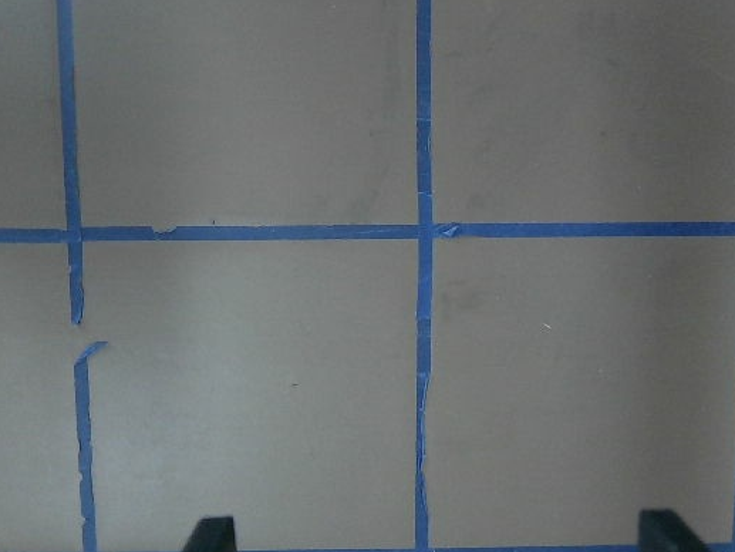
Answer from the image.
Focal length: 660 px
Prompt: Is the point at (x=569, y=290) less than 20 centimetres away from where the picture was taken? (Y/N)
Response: N.

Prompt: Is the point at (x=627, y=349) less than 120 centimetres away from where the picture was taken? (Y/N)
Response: Y.

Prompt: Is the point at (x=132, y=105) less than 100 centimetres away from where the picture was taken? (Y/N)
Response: Y.

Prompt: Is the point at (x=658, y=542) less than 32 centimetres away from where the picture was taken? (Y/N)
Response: Y.

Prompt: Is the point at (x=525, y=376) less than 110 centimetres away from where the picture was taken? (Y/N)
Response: Y.

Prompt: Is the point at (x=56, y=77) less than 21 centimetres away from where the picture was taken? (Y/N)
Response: N.

